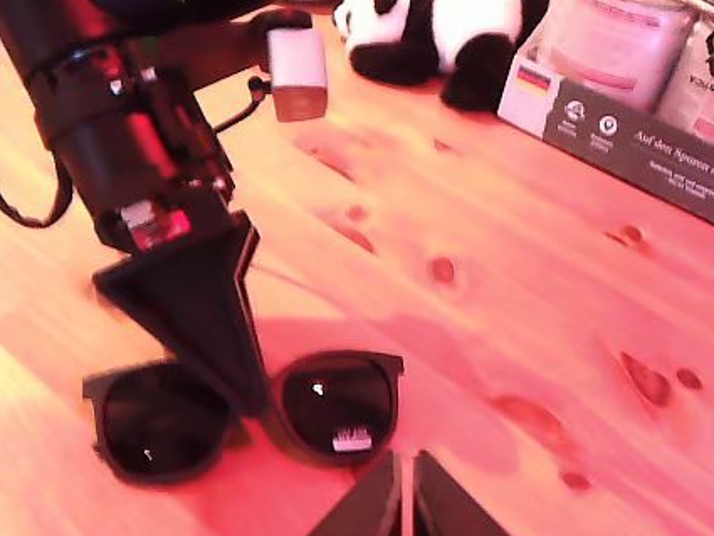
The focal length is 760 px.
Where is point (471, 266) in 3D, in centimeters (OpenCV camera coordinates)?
(6.9, -0.1, 45.8)

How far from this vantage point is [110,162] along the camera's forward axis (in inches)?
10.90

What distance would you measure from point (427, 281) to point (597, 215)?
0.154 m

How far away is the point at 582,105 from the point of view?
0.552 meters

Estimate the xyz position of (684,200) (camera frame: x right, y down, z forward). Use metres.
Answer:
(0.234, -0.048, 0.538)

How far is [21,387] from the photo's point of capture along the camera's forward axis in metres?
0.343

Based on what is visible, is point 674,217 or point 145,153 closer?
point 145,153

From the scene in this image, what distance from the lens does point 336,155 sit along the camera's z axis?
523 millimetres

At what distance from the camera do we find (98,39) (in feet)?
0.902

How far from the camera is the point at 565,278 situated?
463 mm

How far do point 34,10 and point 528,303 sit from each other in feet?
0.953

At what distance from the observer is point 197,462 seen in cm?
31.4

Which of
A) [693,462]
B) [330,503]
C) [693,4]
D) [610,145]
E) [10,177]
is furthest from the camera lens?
[610,145]

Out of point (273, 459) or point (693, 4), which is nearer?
point (273, 459)

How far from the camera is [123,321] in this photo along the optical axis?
0.381 meters

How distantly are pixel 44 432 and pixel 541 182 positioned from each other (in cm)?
36.5

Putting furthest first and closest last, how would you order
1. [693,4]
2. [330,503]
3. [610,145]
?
[610,145]
[693,4]
[330,503]

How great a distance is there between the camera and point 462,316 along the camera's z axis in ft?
1.387

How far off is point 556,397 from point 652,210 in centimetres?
21.4

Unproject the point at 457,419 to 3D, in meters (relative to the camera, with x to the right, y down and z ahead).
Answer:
(0.049, 0.074, 0.366)

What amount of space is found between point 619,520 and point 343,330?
0.164 metres

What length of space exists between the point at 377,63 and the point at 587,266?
9.64 inches

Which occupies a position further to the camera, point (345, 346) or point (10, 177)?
point (10, 177)
